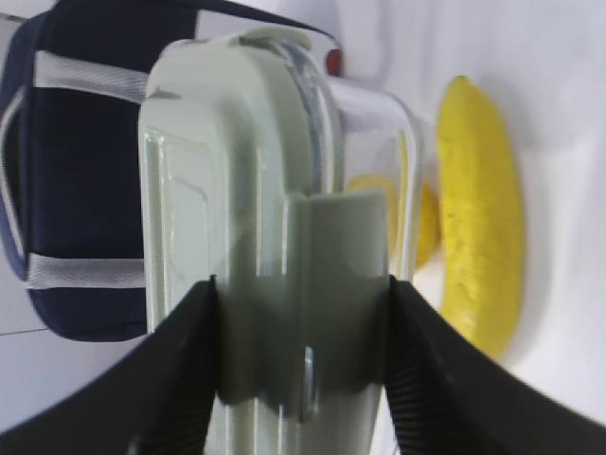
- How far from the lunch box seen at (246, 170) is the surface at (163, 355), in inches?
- about 1.6 in
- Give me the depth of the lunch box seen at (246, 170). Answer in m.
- about 0.098 m
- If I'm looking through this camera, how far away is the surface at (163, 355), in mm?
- about 81 mm
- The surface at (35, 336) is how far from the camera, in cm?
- about 104.1 cm
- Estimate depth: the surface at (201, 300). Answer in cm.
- about 10.1 cm
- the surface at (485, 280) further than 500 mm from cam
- no
